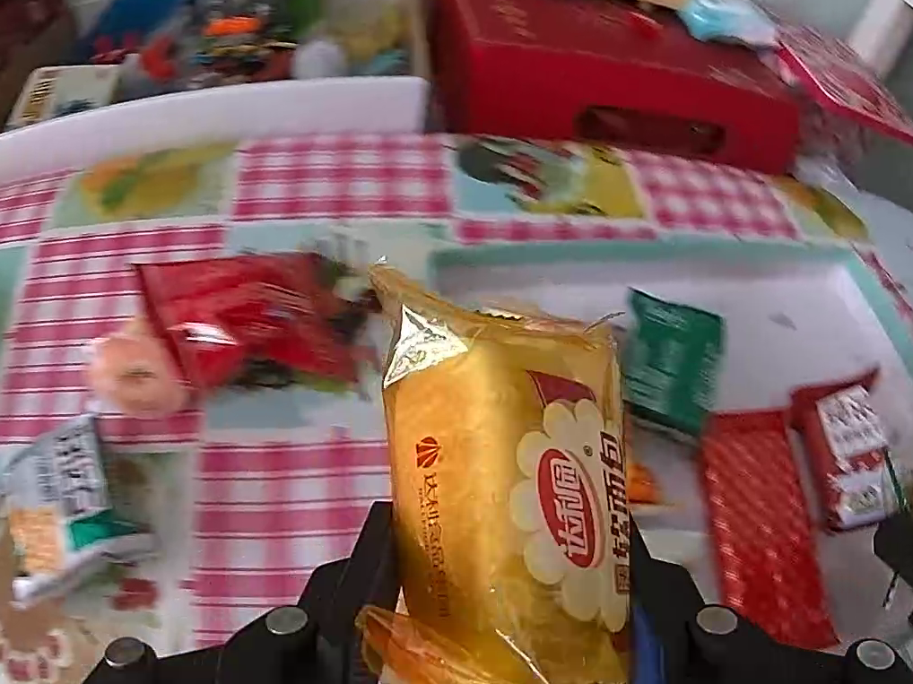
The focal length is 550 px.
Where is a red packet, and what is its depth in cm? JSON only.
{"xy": [768, 567], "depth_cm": 20.7}
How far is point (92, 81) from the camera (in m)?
0.338
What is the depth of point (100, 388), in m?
0.192
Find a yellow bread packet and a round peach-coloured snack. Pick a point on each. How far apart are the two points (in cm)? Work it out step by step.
Yellow bread packet: pixel (504, 640), depth ~ 8.1 cm
Round peach-coloured snack: pixel (135, 377), depth ~ 19.2 cm
Difference across the image ~ 15.5 cm
Depth difference = 19.2 - 8.1 = 11.1 cm
Distance = sqrt(difference across the image**2 + depth difference**2) = sqrt(15.5**2 + 11.1**2) = 19.1 cm
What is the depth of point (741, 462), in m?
0.231
